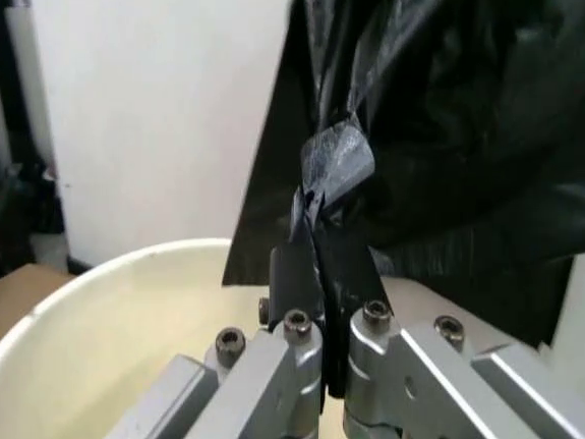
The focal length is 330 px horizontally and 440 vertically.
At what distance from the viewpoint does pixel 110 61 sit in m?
0.586

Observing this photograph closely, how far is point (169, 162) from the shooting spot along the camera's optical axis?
1.887ft

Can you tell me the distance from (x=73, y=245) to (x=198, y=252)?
0.622m

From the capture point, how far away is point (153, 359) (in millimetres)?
308

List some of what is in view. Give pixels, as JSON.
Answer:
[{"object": "bag", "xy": [444, 126]}]

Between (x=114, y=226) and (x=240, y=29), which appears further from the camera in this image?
(x=114, y=226)

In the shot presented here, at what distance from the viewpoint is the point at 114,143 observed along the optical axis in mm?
627

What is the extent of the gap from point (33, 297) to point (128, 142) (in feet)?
1.010

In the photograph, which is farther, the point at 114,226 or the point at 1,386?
the point at 114,226

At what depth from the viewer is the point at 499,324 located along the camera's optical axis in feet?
1.160

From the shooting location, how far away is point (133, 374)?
0.295 meters

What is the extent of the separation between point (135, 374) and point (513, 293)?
37.2 cm

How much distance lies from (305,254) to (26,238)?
0.975 metres

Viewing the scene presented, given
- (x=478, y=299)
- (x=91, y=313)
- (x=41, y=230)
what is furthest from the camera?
(x=41, y=230)

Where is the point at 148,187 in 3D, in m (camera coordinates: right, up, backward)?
(-0.273, 0.045, -0.613)

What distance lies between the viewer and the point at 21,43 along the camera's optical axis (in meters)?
0.932

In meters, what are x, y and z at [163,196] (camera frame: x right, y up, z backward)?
(-0.238, 0.032, -0.600)

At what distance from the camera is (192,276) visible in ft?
1.071
